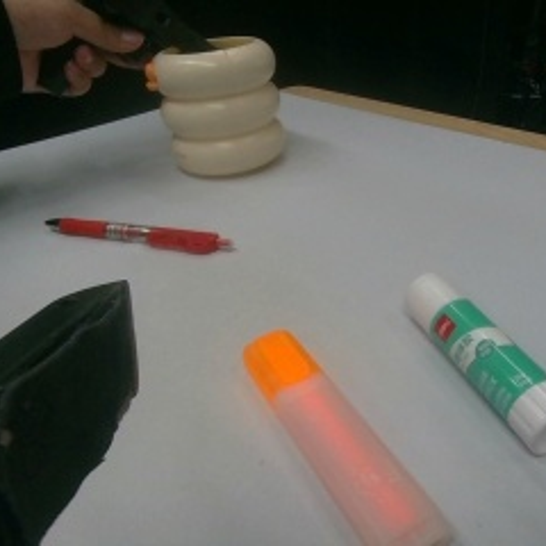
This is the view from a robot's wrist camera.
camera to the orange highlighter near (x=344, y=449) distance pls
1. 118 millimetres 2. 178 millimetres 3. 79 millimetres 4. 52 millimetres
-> 2
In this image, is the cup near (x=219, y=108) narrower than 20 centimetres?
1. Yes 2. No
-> 1
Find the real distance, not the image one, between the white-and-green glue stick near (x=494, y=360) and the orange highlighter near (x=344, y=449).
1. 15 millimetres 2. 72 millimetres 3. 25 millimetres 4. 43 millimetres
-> 2
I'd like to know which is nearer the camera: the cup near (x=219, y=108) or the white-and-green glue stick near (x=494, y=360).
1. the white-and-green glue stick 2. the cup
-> 1
